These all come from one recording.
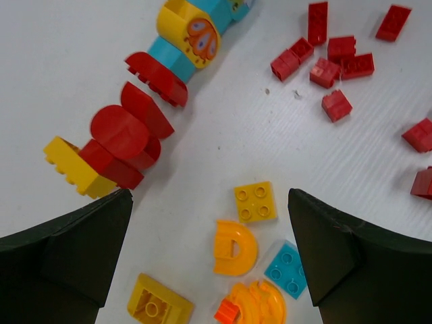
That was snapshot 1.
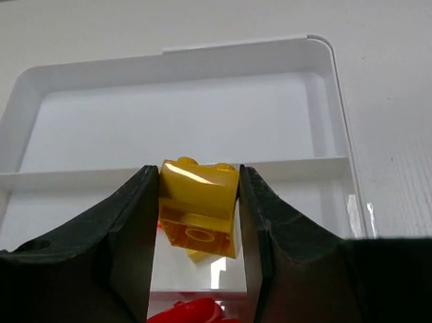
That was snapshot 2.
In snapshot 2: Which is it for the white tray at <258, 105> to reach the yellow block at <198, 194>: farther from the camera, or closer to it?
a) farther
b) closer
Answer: b
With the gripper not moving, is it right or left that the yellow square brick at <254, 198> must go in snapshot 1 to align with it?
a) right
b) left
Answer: b
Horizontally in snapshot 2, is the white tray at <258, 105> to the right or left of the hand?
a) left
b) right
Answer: b
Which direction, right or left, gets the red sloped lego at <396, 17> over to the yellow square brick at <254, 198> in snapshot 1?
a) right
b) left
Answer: b
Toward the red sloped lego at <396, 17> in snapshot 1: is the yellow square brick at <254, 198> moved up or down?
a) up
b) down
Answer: a
